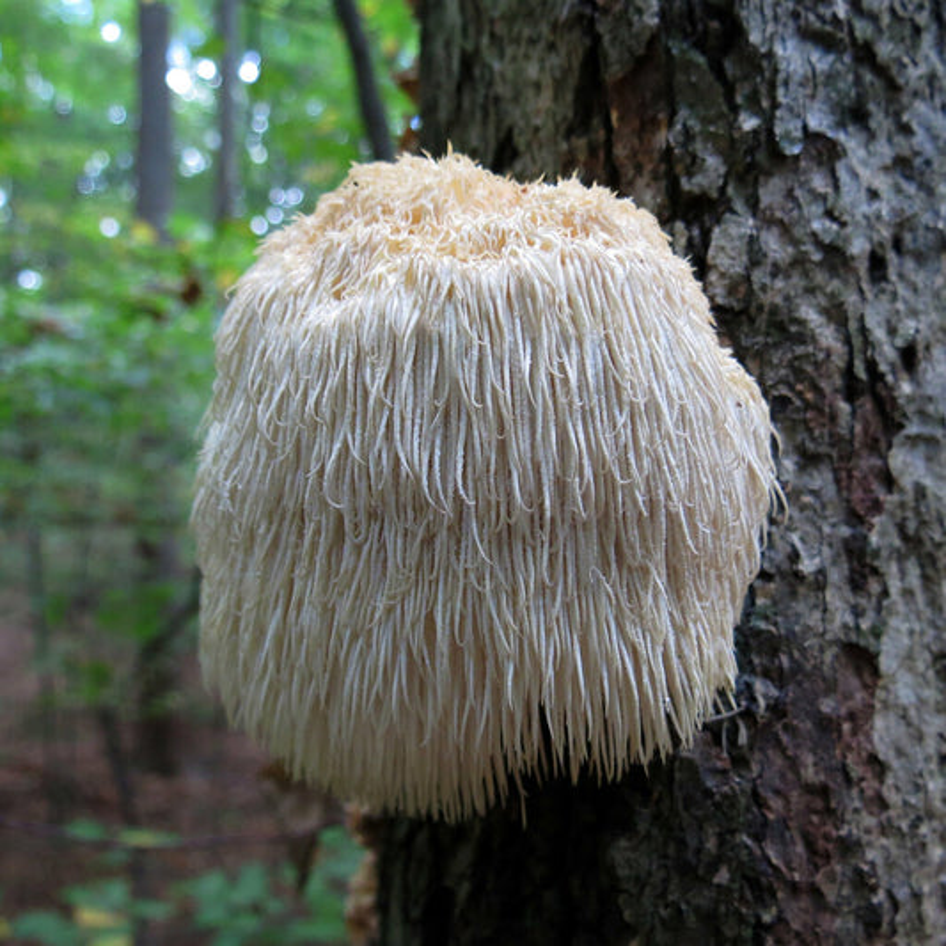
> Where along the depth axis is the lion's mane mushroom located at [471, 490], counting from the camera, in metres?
approx. 0.301 m
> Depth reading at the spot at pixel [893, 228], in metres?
approx. 0.354 m
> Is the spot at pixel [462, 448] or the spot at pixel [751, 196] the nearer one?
the spot at pixel [462, 448]
